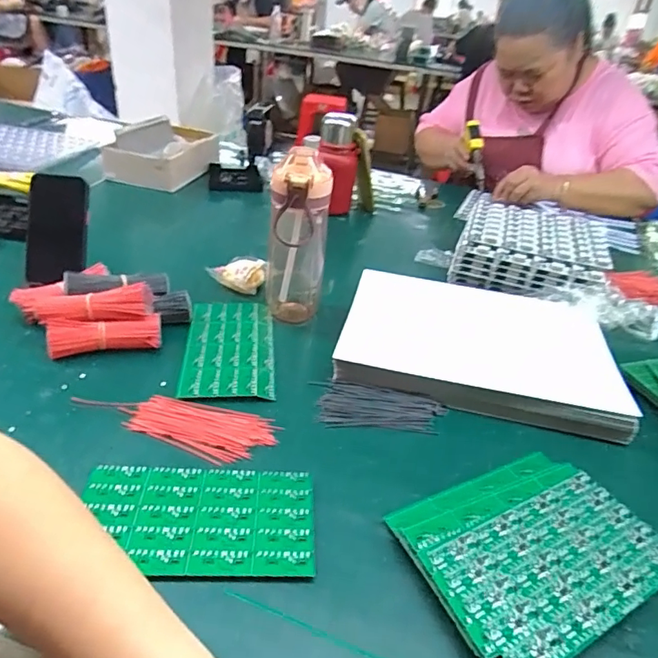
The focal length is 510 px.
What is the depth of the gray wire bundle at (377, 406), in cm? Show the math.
Endpoints: (316, 402), (446, 411)
Real size ≈ 14.1 cm
Size in the image = √((446 - 316)² + (411 - 402)²) = 130 px
Distance = focal length · real size / size in the image = 510 · 14.1 / 130 = 55.3 cm
